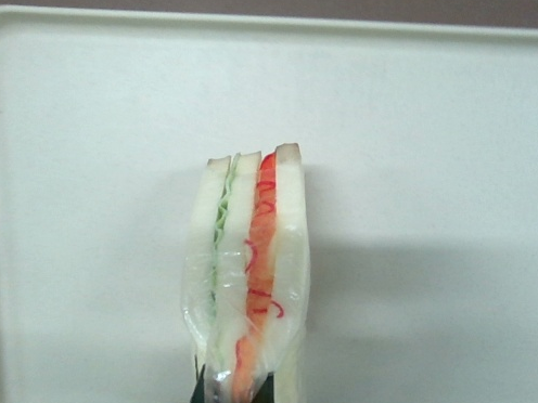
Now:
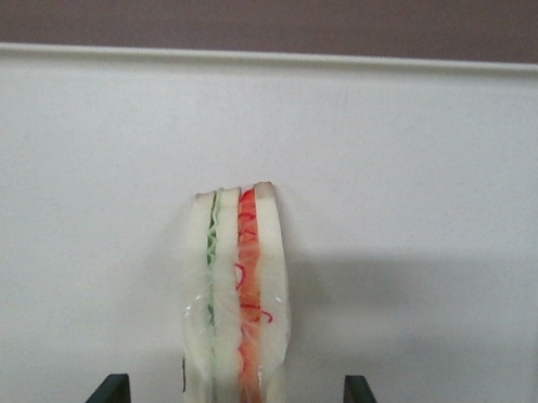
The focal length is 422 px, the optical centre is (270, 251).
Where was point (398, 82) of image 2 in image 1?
[439, 52]
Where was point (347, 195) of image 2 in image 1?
[382, 170]
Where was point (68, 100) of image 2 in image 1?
[97, 67]
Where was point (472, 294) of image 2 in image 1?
[507, 274]
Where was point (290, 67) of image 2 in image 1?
[326, 35]
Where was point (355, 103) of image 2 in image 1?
[393, 73]
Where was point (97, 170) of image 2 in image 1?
[125, 141]
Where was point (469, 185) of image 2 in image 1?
[509, 161]
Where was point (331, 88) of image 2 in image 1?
[369, 57]
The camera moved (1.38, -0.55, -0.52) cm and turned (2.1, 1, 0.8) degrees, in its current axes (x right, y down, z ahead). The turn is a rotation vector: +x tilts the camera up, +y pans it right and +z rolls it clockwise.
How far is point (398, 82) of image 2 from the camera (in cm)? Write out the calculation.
In image 1: (439, 52)
Lens distortion: small
Corrected for the turn = (439, 52) rotated by (-2.1, -1, -0.8) degrees = (425, 70)
Parallax in x = 425 - 398 = 27 px
Pixels from centre = 425 - 270 = 155 px
Depth = (focal length * move right - pixels from centre * move ahead) / parallax = (422 * 1.38 - 155 * (-0.52)) / 27 = (582.36 - (-80.6)) / 27 = 662.96 / 27 = 24.6 cm
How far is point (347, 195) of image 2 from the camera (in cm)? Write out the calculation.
In image 1: (382, 170)
Lens distortion: small
Corrected for the turn = (382, 170) rotated by (-2.1, -1, -0.8) degrees = (372, 185)
Parallax in x = 372 - 347 = 25 px
Pixels from centre = 372 - 270 = 102 px
Depth = (focal length * move right - pixels from centre * move ahead) / parallax = (422 * 1.38 - 102 * (-0.52)) / 25 = (582.36 - (-53.04)) / 25 = 635.4 / 25 = 25.4 cm
